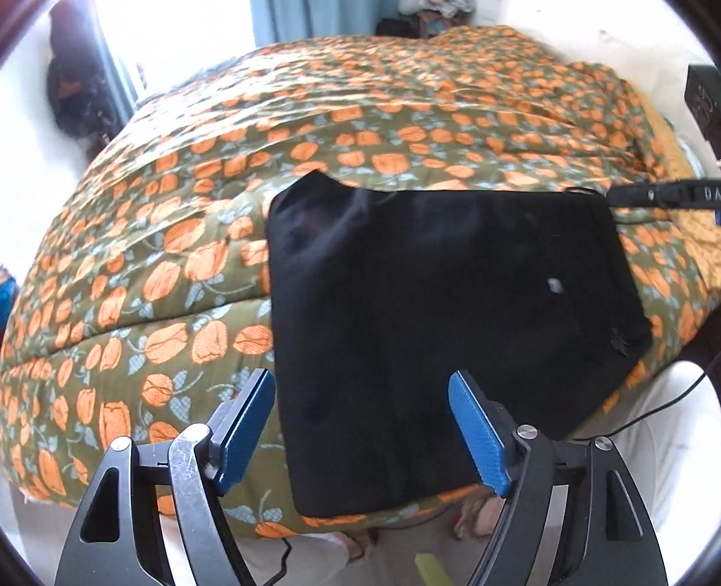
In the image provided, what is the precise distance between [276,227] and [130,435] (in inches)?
8.46

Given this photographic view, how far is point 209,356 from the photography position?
193 mm

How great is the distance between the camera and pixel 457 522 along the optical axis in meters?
0.411

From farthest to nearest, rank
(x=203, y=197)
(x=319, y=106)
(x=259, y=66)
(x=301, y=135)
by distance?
(x=259, y=66), (x=319, y=106), (x=301, y=135), (x=203, y=197)

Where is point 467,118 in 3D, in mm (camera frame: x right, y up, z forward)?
(191, 312, 420)

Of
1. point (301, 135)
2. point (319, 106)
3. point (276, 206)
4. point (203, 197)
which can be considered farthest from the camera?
point (319, 106)

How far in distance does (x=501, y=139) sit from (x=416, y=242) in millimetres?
371

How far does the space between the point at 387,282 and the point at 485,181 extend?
24.3 cm

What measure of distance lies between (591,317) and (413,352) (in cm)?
14.4

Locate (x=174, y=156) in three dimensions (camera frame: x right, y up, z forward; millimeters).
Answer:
(-312, 230, 370)

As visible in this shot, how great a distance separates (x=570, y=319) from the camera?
0.542 ft

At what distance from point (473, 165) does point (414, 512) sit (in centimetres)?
40.3

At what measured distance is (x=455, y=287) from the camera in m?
0.182

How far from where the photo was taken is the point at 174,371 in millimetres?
184

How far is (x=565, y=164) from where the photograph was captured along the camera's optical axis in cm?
36.8

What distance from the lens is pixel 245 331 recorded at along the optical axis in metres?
0.207

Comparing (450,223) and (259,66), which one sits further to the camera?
(259,66)

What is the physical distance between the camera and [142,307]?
221 millimetres

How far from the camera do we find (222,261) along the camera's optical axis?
9.77 inches

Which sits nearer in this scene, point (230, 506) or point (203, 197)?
point (230, 506)

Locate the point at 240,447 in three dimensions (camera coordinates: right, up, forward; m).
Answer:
(-0.038, -0.049, 0.077)

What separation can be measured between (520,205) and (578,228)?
6.0cm

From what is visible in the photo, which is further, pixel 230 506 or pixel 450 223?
pixel 450 223
